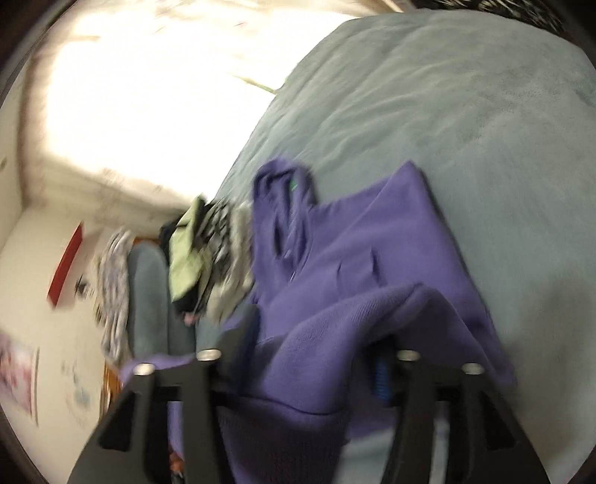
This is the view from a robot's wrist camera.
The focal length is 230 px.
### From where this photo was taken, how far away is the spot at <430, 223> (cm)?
21.3

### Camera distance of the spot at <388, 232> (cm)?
25.3

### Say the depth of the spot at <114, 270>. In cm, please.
87.8

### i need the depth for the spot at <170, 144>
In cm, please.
125.1

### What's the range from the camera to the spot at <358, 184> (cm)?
34.8

